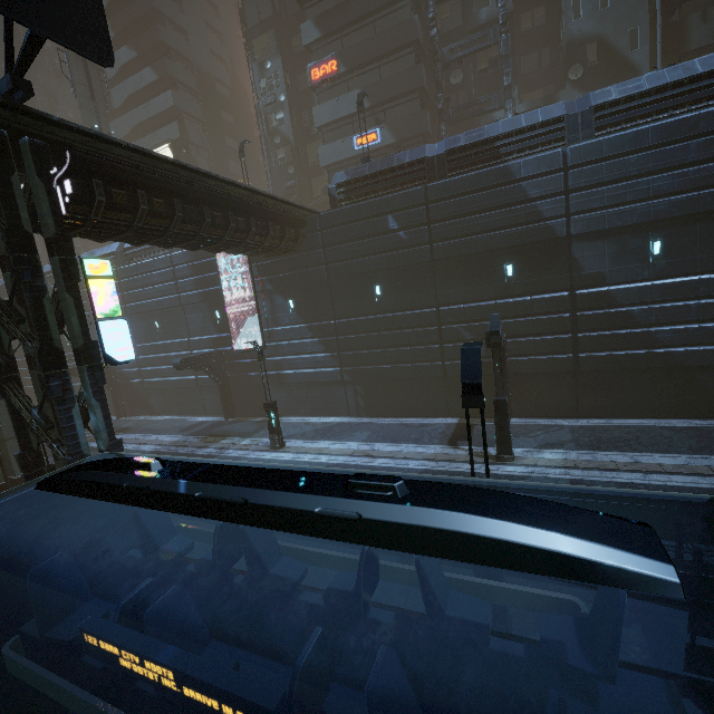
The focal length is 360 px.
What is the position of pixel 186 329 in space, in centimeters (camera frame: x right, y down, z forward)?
(-1236, -199, 2594)

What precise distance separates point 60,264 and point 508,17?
3266cm

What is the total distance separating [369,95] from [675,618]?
32.1 meters

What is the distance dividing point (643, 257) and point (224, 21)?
5513 cm

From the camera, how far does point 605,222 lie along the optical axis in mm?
14852

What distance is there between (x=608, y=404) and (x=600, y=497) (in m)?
7.13

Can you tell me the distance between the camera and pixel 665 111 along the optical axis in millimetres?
13984

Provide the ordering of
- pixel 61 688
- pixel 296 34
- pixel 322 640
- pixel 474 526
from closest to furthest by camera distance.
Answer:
pixel 474 526 → pixel 322 640 → pixel 61 688 → pixel 296 34

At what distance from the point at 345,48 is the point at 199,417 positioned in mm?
29810

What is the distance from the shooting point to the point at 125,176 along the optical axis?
10.9m

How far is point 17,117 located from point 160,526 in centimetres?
1013

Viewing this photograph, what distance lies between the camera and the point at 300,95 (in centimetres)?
3200

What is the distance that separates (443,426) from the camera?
18109mm

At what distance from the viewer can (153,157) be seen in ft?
36.9

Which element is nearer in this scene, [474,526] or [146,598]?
[474,526]

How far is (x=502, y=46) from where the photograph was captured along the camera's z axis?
23.6 m

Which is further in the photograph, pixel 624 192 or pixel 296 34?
pixel 296 34

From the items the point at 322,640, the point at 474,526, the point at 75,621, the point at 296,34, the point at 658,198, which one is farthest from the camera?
the point at 296,34

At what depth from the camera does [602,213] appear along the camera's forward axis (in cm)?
1483

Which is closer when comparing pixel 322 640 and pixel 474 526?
pixel 474 526

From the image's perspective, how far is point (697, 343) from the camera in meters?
14.4

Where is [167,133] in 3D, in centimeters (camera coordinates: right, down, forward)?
(-1985, -2348, 3747)

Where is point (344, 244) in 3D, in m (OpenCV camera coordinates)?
(-0.71, -6.18, 19.67)
